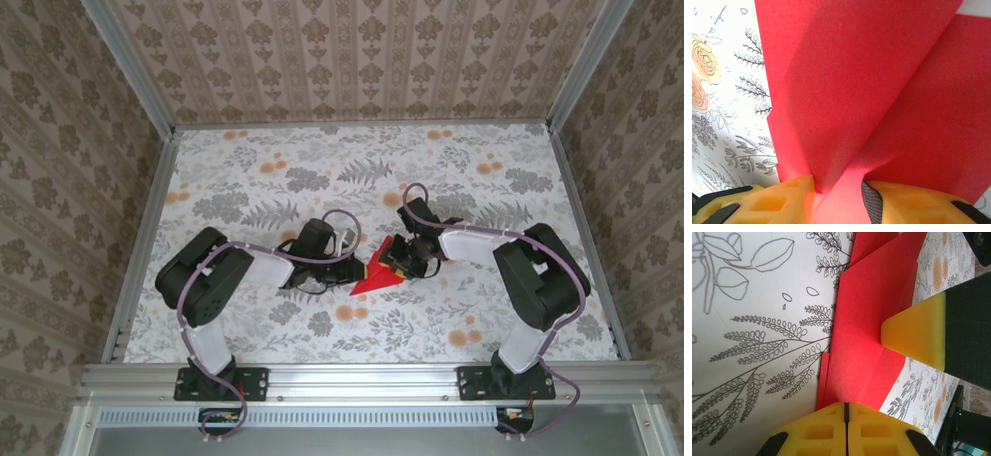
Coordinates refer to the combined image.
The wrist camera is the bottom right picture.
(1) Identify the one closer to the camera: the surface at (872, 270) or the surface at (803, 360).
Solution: surface at (803, 360)
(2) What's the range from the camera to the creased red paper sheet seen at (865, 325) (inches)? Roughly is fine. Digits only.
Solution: 4
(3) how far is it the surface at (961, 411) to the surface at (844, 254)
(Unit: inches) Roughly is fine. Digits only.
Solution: 16
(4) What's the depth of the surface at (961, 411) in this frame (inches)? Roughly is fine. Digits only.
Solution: 14
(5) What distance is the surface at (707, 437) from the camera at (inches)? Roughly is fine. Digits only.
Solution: 2
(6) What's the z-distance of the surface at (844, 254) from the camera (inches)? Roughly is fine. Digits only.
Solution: 4
